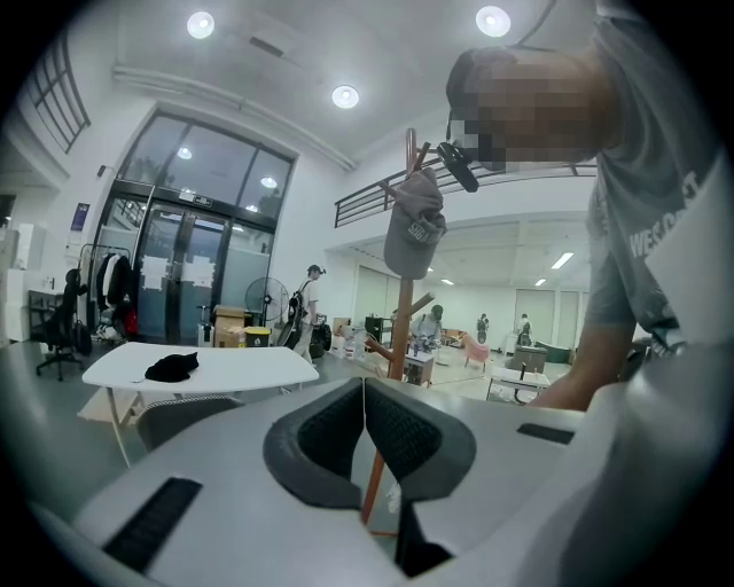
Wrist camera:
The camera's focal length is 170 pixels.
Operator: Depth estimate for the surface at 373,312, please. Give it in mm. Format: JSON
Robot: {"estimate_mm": 5382}
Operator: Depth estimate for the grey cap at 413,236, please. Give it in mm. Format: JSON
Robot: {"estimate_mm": 318}
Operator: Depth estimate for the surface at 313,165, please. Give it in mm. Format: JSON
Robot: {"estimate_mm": 3446}
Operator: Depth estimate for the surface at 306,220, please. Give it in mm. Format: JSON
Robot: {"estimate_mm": 3505}
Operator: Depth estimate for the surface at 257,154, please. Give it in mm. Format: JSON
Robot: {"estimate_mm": 2778}
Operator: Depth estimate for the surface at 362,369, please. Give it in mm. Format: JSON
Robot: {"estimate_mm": 2955}
